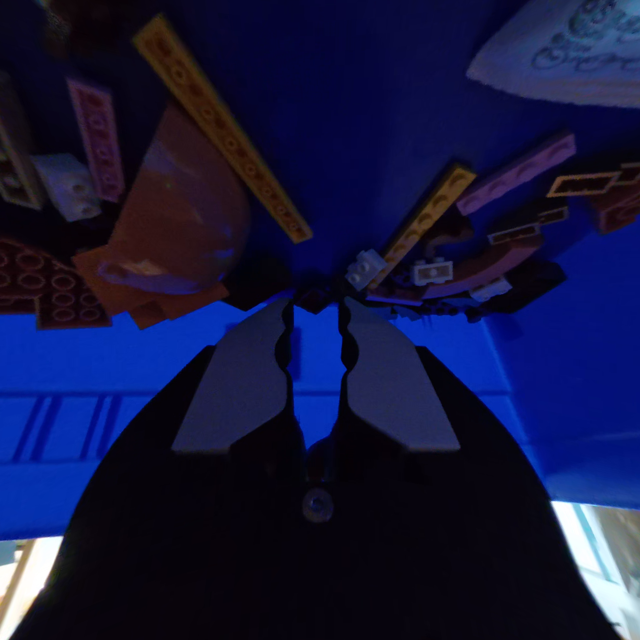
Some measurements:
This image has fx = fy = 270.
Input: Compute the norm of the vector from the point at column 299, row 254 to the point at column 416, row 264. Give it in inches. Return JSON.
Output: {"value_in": 2.0}
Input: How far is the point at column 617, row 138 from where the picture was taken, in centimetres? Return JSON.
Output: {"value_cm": 7.8}
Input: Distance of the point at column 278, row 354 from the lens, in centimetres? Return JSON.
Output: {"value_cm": 9.4}
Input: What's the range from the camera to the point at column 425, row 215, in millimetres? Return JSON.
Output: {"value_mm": 97}
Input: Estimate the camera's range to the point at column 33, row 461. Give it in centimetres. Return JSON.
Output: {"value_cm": 10.8}
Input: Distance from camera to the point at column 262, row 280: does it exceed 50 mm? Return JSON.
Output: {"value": true}
